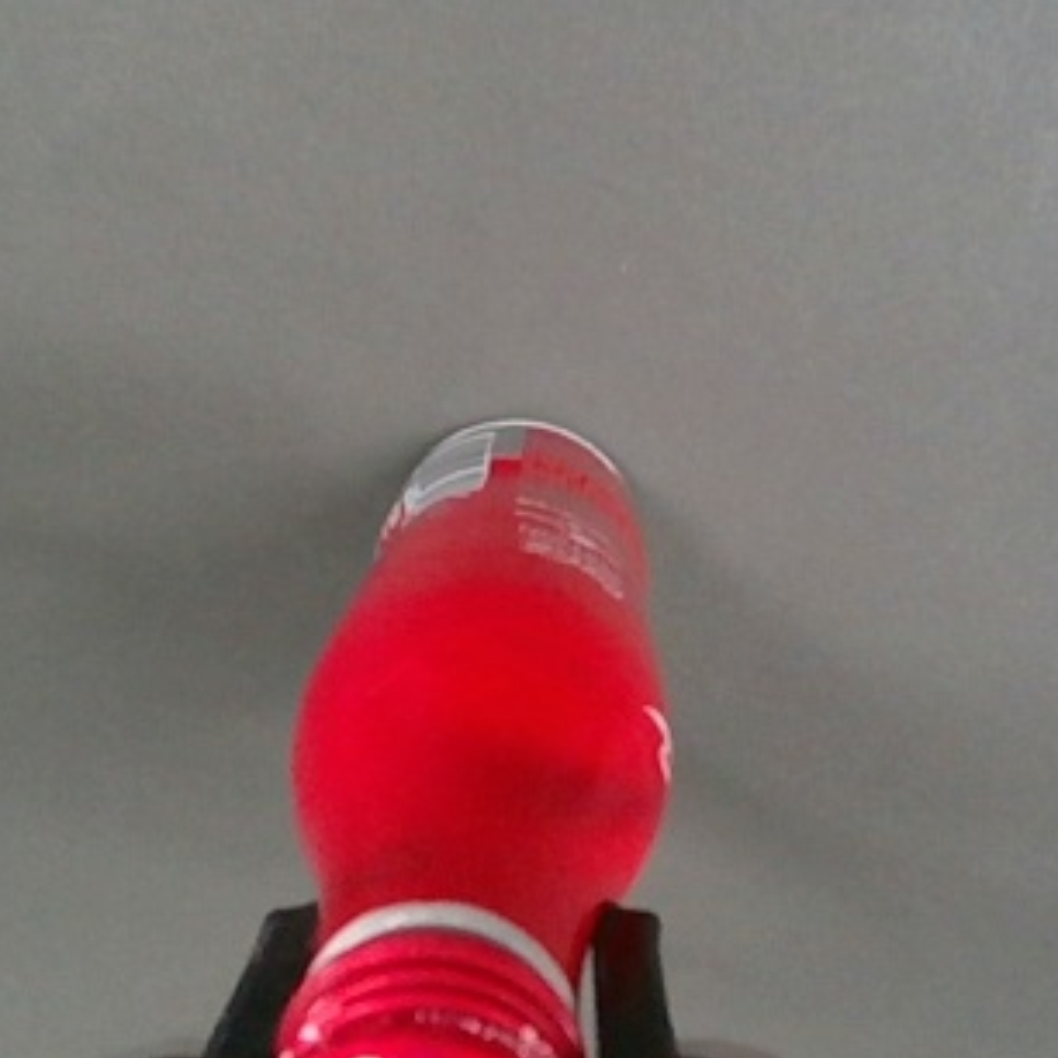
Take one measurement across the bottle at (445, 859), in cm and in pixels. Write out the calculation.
Real span: about 4.0 cm
Edge pixels: (309, 847), (633, 877)
Apparent span = sqrt((633 - 309)^2 + (877 - 847)^2) = 325 px
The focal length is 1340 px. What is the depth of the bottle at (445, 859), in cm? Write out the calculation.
Depth = focal length * real span / apparent span = 1340 * 4.0 / 325 = 16.5 cm
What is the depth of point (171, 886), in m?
0.317
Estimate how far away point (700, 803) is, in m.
0.308
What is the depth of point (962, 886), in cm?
31.2
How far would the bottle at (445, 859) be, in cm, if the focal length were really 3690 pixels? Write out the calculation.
Depth = focal length * real span / apparent span = 3690 * 4.0 / 325 = 45.4 cm
